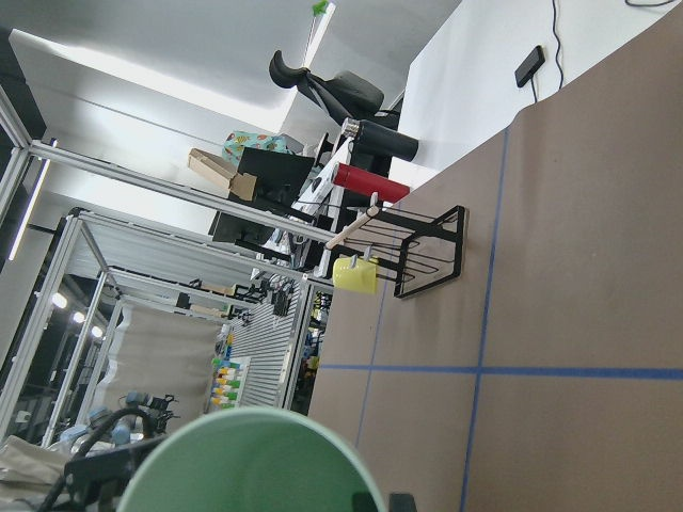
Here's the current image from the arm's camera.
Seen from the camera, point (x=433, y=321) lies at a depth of 856mm.
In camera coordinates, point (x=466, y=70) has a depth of 1226mm.
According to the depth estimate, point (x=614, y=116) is 598mm from the camera.
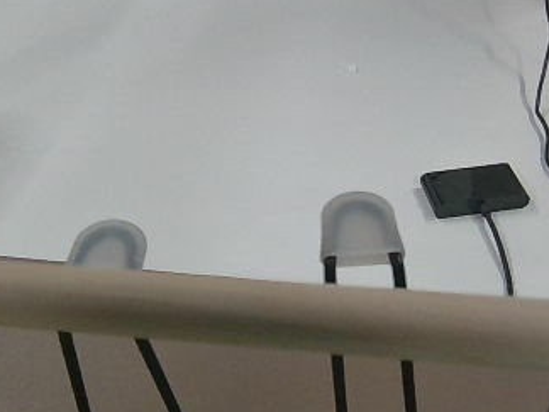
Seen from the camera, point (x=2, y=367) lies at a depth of 379mm.
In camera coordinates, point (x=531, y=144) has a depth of 676mm.
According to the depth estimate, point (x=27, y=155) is 703mm from the camera.
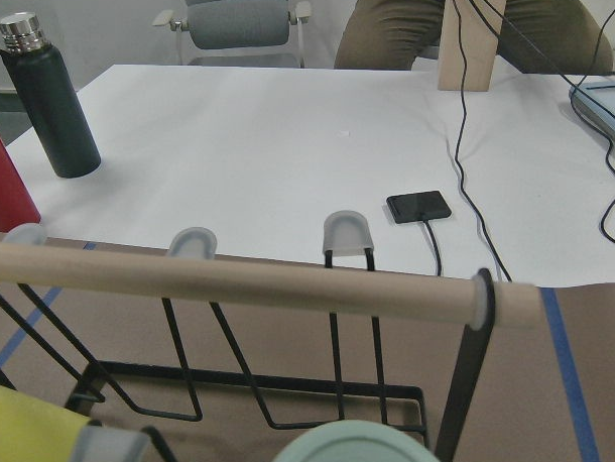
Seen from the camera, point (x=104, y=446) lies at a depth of 135mm.
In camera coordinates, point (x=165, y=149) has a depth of 770mm.
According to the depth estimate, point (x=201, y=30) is 1877mm from the camera.
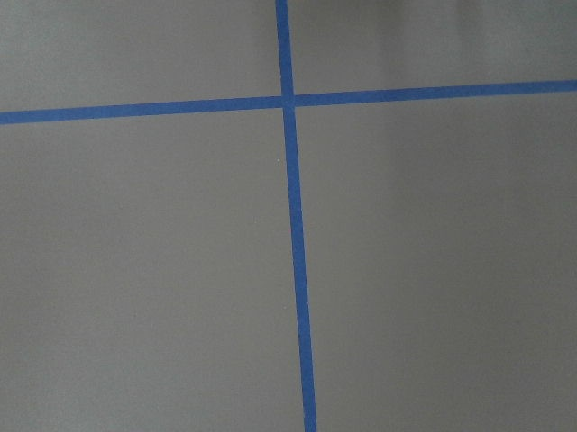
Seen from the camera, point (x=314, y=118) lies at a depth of 349mm.
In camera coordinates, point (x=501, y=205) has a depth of 351mm.
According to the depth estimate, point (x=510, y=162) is 353mm from the camera.
